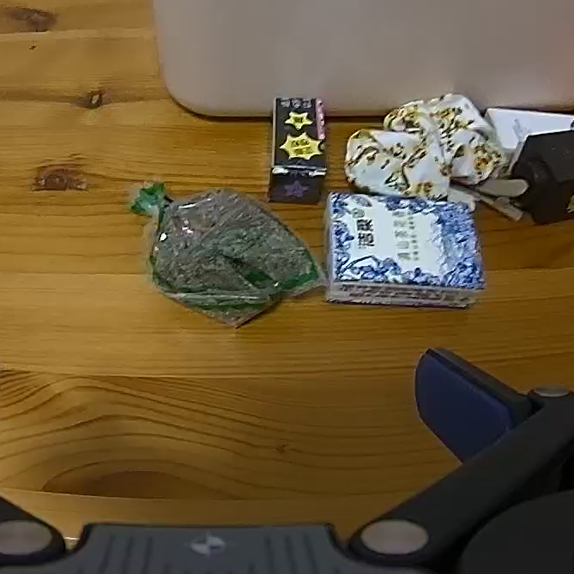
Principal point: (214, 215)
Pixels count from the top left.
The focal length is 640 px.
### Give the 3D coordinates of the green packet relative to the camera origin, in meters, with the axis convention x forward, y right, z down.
(0.239, 0.007, 0.024)

